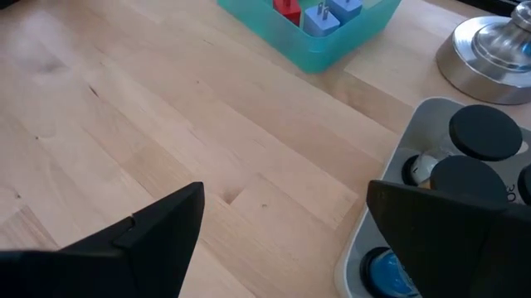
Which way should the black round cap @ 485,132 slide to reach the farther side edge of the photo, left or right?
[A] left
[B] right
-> A
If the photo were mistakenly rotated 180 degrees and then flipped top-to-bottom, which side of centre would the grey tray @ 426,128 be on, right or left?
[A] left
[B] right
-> A
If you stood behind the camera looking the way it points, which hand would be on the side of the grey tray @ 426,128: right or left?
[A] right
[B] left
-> A
